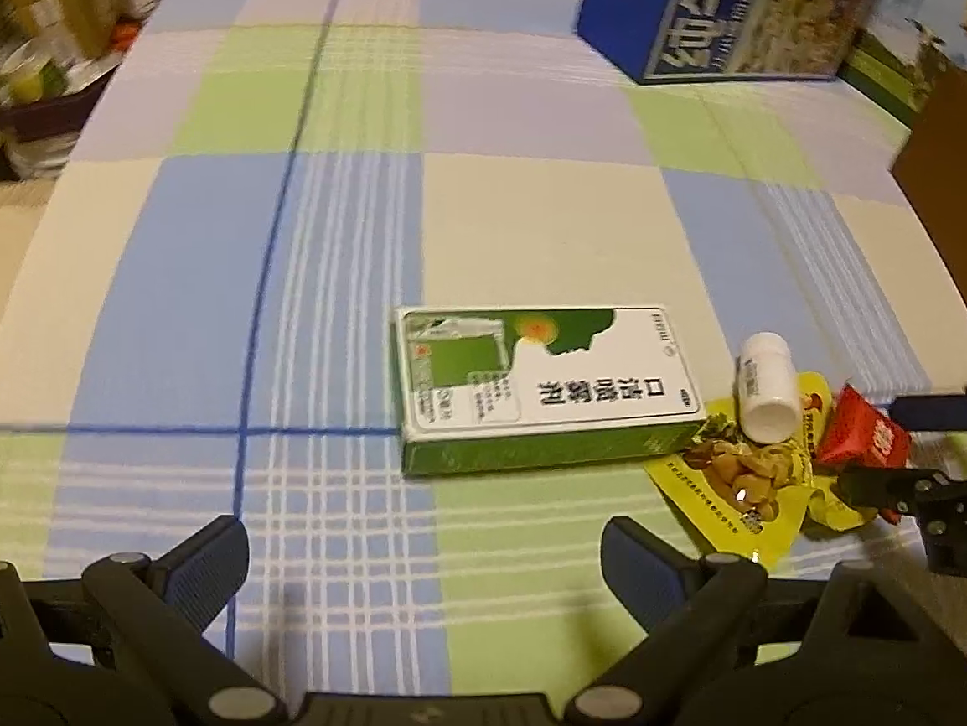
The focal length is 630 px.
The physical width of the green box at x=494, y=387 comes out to 60 millimeters.
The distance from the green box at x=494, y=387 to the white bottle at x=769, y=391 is 118 millimeters.
